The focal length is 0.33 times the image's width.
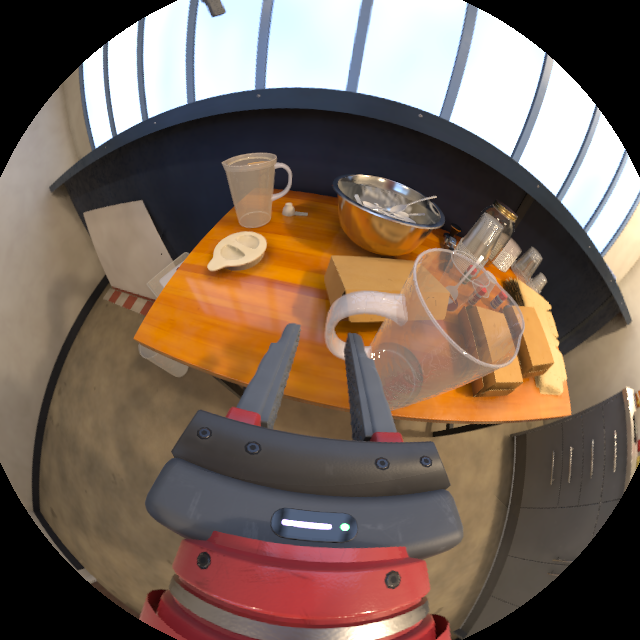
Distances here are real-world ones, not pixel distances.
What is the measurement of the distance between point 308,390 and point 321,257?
0.860 feet

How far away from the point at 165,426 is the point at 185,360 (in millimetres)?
922

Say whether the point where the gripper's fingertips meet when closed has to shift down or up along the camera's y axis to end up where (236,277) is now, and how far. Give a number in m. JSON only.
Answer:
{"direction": "up", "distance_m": 0.093}

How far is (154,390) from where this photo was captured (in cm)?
86.8

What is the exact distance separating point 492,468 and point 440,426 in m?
0.564

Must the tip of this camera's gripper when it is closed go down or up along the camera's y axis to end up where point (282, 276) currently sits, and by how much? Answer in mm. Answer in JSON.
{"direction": "up", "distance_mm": 93}

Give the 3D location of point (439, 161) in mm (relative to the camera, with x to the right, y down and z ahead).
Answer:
(330, -438, 400)

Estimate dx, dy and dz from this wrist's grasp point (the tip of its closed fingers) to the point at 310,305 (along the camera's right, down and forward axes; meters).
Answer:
(-0.018, -0.038, 0.178)

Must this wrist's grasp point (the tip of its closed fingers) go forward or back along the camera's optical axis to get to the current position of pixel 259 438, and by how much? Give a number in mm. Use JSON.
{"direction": "back", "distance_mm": 115}

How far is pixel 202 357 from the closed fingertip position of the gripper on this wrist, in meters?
0.211

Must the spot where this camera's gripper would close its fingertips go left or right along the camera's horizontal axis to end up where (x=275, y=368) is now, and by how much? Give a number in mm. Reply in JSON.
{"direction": "left", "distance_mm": 25}

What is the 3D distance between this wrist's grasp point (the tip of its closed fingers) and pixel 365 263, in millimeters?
206

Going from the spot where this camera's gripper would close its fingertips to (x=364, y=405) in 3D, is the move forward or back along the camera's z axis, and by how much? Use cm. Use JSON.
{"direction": "back", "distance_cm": 7.9}

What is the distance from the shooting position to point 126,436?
0.685 m

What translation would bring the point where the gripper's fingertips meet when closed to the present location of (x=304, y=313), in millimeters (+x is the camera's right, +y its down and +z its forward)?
(-27, -25, 168)

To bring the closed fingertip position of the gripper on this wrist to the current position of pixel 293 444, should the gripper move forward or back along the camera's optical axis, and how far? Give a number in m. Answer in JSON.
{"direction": "back", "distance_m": 0.115}

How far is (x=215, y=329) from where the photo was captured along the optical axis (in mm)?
303

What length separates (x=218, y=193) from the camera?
0.619 metres

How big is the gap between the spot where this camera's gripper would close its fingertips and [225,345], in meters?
0.190

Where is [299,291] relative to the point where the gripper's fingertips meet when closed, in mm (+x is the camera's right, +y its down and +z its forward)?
(-38, -63, 191)
